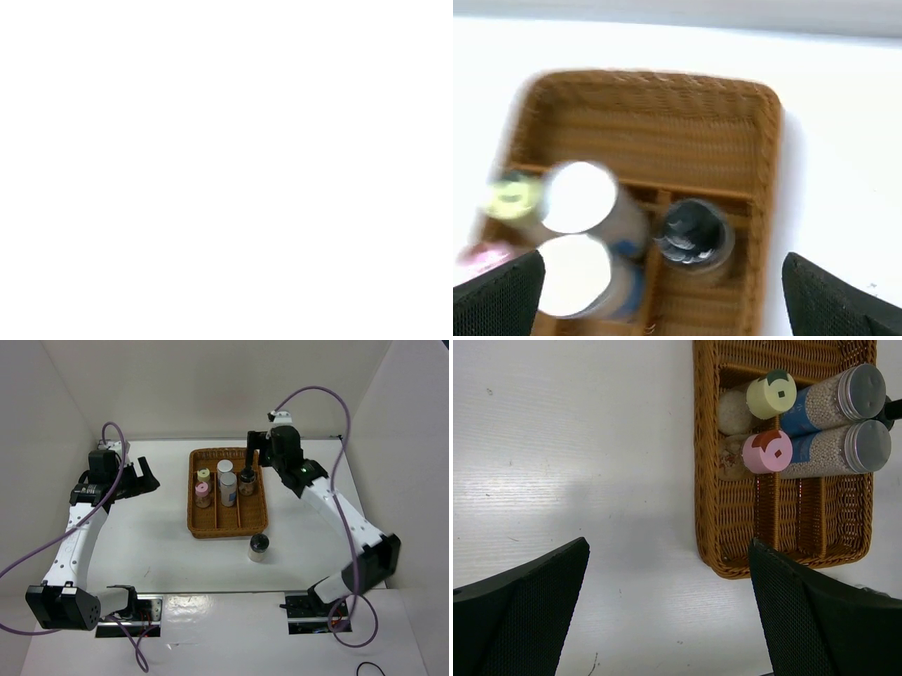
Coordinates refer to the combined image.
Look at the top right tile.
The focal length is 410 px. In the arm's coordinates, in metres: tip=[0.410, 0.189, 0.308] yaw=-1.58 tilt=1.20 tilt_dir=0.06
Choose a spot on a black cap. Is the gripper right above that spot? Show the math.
Black cap: at (693, 234)
Spot straight below the gripper: (719, 316)
Offset right in the picture: about -0.009 m
Offset up in the picture: about 0.054 m
Picture right, in the arm's axes = (cos(yaw), sin(yaw)) = (cos(-1.58), sin(-1.58)) = (-0.009, -1.000)
Picture up, in the arm's axes = (-sin(yaw), cos(yaw)) = (1.000, -0.009)
Move = offset right * picture right + offset up * picture up = -0.009 * (-0.009, -1.000) + 0.054 * (1.000, -0.009) = (0.054, 0.009) m
Target = tip + move = (0.410, 0.189) + (0.054, 0.009) = (0.464, 0.198) m
Length of the move = sqrt(0.054^2 + 0.009^2) = 0.055 m
Lined up (within 0.02 m)? 0.055 >= 0.02, so no
